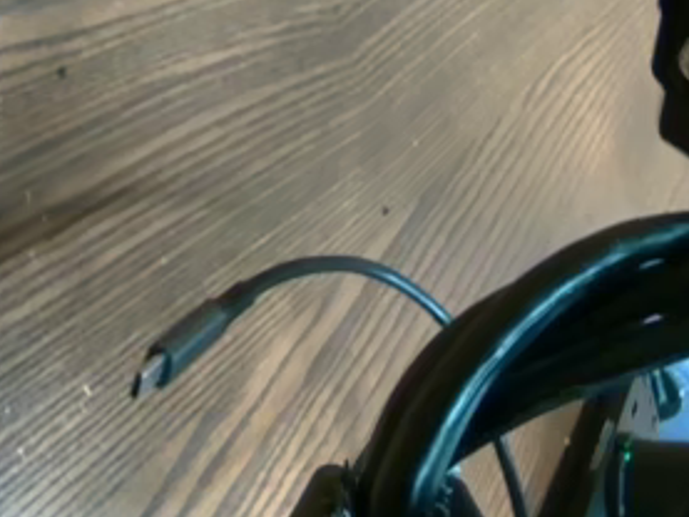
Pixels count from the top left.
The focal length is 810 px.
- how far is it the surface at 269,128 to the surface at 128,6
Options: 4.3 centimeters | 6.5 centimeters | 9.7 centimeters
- 6.5 centimeters
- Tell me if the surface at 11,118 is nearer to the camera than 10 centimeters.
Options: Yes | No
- No
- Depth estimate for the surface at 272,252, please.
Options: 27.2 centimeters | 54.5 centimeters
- 27.2 centimeters
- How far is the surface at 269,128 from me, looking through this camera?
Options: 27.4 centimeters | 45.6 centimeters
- 27.4 centimeters
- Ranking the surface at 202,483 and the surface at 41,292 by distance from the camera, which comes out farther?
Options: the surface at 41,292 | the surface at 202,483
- the surface at 202,483
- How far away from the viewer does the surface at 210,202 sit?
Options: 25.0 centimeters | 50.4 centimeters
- 25.0 centimeters
